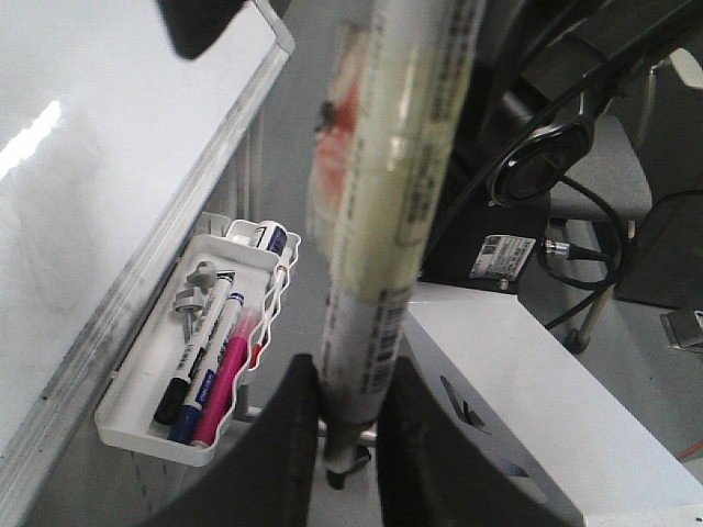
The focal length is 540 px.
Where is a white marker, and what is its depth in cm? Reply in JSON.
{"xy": [386, 188], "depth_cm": 7.2}
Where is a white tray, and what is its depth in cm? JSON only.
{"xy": [143, 405], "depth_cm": 40.1}
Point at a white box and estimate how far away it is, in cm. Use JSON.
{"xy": [528, 405], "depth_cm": 42.9}
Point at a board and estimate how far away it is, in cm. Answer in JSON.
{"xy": [98, 165], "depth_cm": 28.8}
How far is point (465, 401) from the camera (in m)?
0.442
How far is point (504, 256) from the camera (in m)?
0.439
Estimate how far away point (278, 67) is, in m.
0.486
